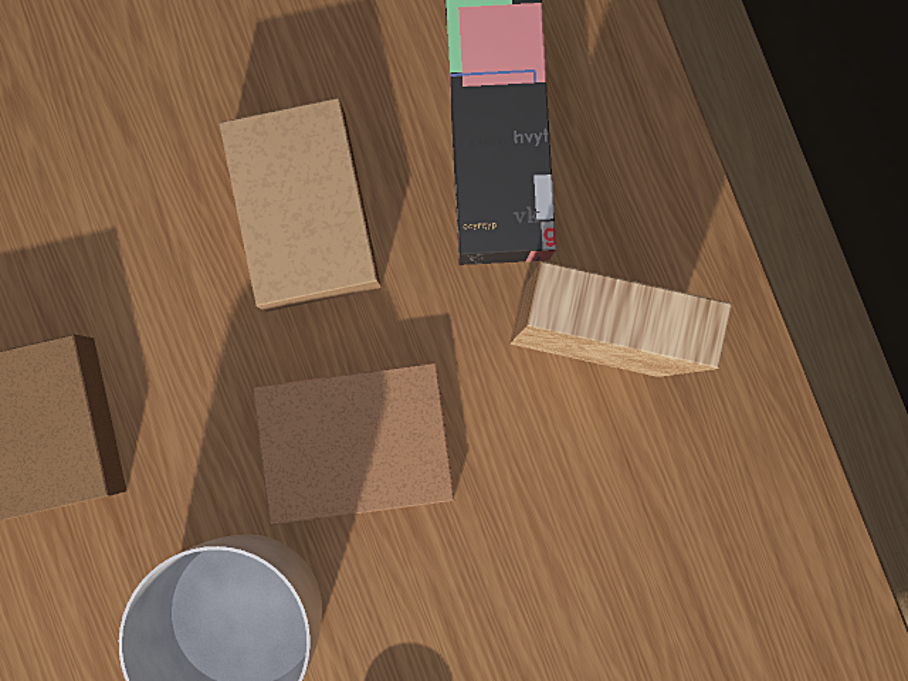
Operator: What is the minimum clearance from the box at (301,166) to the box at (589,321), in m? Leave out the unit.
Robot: 0.080
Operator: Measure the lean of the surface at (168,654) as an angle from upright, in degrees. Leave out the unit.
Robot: 4
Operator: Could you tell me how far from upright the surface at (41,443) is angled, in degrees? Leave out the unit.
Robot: 90
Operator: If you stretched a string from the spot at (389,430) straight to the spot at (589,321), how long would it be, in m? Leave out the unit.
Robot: 0.184
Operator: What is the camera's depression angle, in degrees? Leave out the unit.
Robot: 87
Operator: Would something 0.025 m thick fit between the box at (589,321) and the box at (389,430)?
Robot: Yep
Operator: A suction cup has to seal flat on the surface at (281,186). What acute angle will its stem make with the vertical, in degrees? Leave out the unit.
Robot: 0
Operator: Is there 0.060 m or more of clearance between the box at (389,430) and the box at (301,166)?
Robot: Nope
